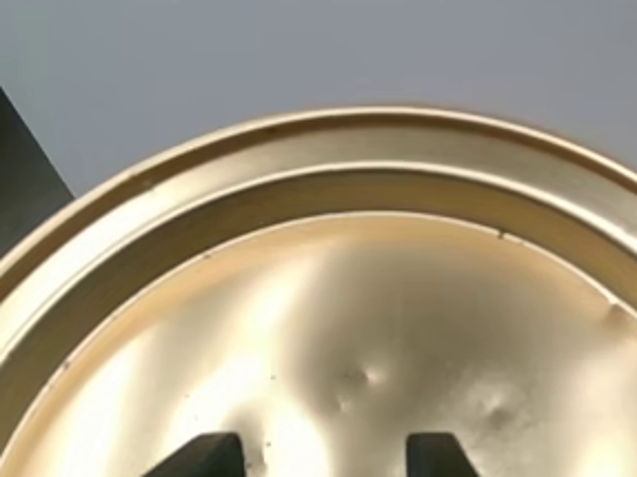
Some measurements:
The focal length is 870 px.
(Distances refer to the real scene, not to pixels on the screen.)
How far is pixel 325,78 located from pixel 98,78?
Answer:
16.1 centimetres or so.
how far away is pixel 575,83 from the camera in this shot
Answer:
49.7 centimetres, roughly.
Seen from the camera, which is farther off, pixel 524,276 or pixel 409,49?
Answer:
Pixel 409,49 is the more distant one.
